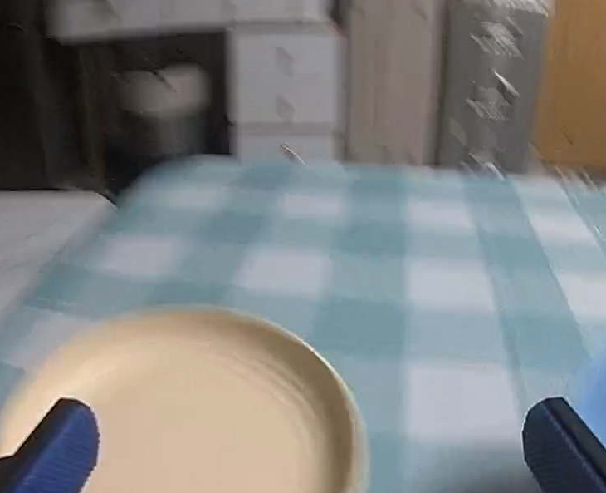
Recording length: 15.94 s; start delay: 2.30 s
From this vantage point, how far off is pixel (12, 101), in centimetres? Format: JSON
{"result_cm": 160.3}
Please tell me the depth of pixel (542, 373) as seen from the camera. I need it in centimetres. Format: JSON
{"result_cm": 33.6}
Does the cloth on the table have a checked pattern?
Yes, it does.
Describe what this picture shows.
A round pale yellow dish sits on a table with a teal and white checked cloth, with blurry furniture behind it and dark blue gripper fingers at the lower edges.
Say the depth of the checked table at pixel (398, 242). I need it in centimetres. Format: JSON
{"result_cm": 51.8}
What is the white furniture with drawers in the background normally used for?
Storing things
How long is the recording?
The recording is 15.94 s long.
Depth reading at pixel (603, 475), in centimetres? Format: JSON
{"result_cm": 7.4}
